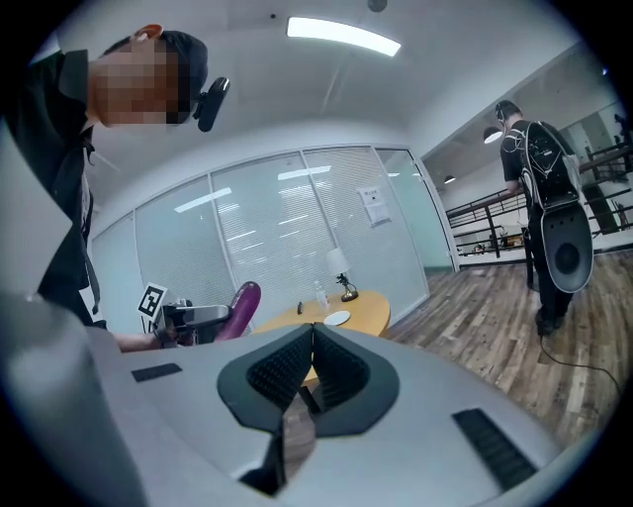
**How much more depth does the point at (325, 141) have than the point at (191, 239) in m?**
approximately 0.48 m

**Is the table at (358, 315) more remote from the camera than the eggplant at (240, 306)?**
yes

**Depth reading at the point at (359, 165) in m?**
approximately 1.78 m

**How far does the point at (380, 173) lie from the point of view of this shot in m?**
approximately 1.84 m

